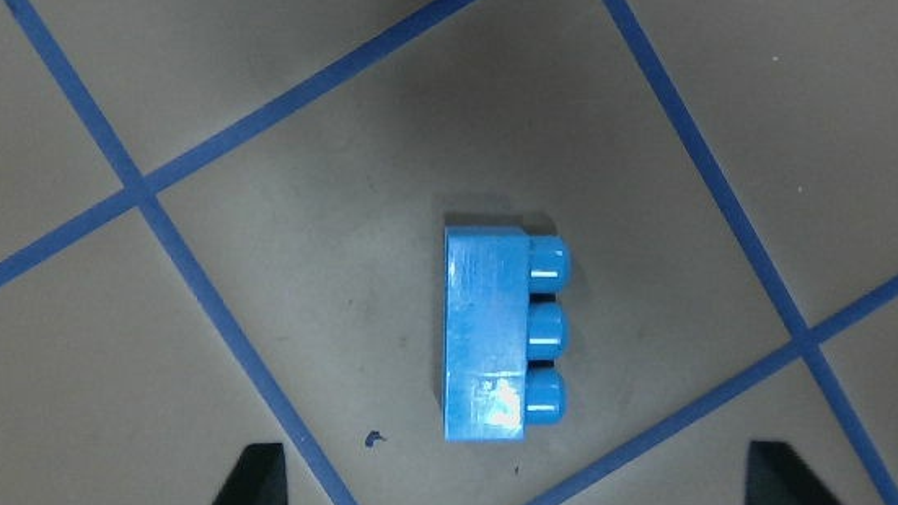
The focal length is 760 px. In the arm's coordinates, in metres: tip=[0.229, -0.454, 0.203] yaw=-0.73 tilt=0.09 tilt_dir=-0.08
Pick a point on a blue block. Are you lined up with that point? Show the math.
Blue block: at (496, 333)
Spot straight below the gripper: (466, 289)
Error right in the picture ≈ 0.013 m
Error up in the picture ≈ -0.021 m
Picture right, in the arm's axes = (cos(yaw), sin(yaw)) = (cos(-0.73), sin(-0.73)) = (0.745, -0.667)
Picture up, in the arm's axes = (-sin(yaw), cos(yaw)) = (0.667, 0.745)
Move = error right × picture right + error up × picture up = 0.013 × (0.745, -0.667) + (-0.021) × (0.667, 0.745) = (-0.004, -0.024) m
Goal = tip + move = (0.229, -0.454) + (-0.004, -0.024) = (0.225, -0.478) m
Length of the move = √((-0.004)² + (-0.024)²) = 0.024 m
Lined up (within 0.02 m)? 0.024 ≥ 0.02, so no
